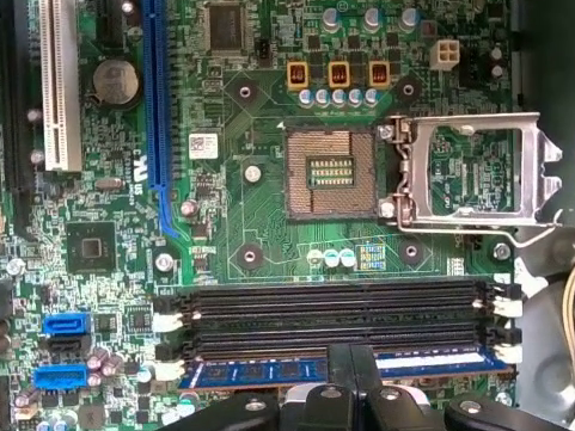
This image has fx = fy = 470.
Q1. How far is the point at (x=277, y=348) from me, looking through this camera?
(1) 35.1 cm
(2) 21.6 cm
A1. 2

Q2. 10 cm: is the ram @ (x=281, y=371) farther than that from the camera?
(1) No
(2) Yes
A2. 2

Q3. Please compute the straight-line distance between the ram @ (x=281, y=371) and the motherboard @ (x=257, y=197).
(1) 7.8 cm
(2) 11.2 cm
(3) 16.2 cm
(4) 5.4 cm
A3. 1

